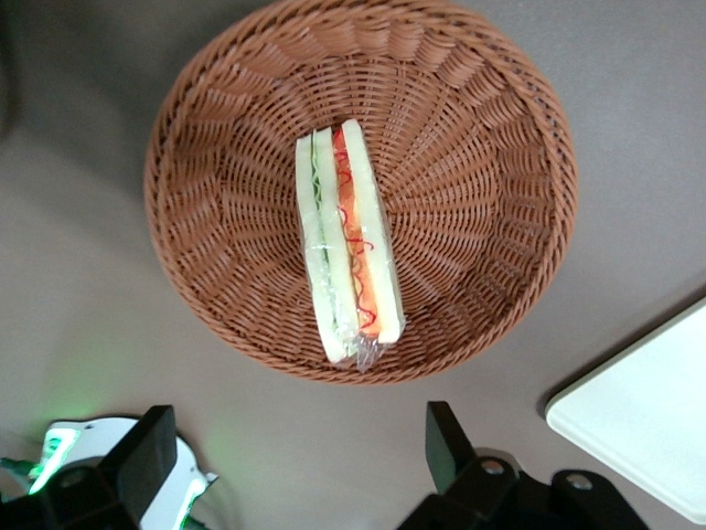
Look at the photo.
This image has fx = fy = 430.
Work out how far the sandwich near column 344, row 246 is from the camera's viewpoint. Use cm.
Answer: 26.7 cm
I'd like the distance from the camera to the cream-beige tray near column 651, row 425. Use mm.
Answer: 489 mm
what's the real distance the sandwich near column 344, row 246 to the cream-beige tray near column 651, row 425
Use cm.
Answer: 45.4 cm
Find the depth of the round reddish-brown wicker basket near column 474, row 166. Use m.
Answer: 0.311 m
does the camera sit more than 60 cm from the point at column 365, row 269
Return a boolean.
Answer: False
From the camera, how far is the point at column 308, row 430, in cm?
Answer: 49.1 cm
